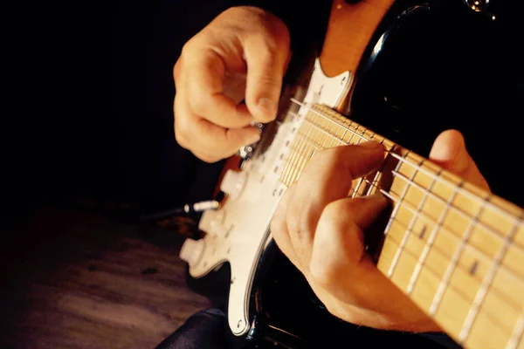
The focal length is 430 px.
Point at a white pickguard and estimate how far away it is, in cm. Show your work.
Position in the image: (253, 206)
Edges: (230, 326), (319, 62)
Apparent size = √((319 - 230)² + (326 - 62)²) = 279 px
Physical size ≈ 23.3 cm
Depth = focal length × physical size / apparent size = 430 × 23.3 / 279 = 35.9 cm
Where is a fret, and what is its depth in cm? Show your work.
Position in the image: (450, 265)
Edges: (436, 316), (460, 185)
Apparent size = √((460 - 436)² + (316 - 185)²) = 133 px
Physical size ≈ 4.9 cm
Depth = focal length × physical size / apparent size = 430 × 4.9 / 133 = 15.8 cm
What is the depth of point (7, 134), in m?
0.51
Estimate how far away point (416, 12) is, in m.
0.29
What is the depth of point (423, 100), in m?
0.30
